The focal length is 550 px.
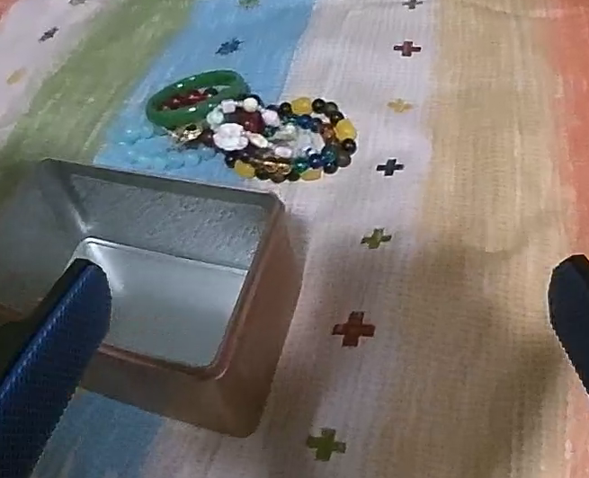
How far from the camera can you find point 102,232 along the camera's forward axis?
31.7 centimetres

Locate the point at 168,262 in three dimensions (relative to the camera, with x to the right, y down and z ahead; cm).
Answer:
(-7.1, 1.5, 31.1)

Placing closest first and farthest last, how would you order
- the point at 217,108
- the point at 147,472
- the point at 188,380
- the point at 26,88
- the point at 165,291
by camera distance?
the point at 188,380, the point at 147,472, the point at 165,291, the point at 217,108, the point at 26,88

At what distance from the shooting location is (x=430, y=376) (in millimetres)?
249

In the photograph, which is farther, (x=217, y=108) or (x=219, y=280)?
(x=217, y=108)

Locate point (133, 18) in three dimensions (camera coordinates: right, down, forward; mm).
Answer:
(-153, -197, 467)

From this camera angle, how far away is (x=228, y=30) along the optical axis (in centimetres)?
43.8

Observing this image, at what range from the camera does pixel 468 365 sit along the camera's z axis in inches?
9.82

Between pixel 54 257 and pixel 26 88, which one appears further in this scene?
pixel 26 88

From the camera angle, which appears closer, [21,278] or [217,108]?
[21,278]

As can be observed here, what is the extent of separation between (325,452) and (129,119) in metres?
0.273

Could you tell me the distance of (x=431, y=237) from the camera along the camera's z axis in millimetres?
295

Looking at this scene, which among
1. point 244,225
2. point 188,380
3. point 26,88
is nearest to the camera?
point 188,380

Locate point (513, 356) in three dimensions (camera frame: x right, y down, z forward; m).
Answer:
(0.102, 0.060, 0.249)

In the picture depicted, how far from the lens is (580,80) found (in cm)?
35.0

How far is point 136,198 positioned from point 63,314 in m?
0.193

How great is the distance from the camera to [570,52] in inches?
14.43

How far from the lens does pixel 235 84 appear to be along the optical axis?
15.16 inches

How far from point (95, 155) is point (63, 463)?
214mm

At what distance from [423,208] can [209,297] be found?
0.420ft

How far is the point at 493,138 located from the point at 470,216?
2.57 inches

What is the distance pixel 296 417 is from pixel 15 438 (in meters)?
0.180

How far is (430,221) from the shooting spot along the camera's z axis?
30.3cm
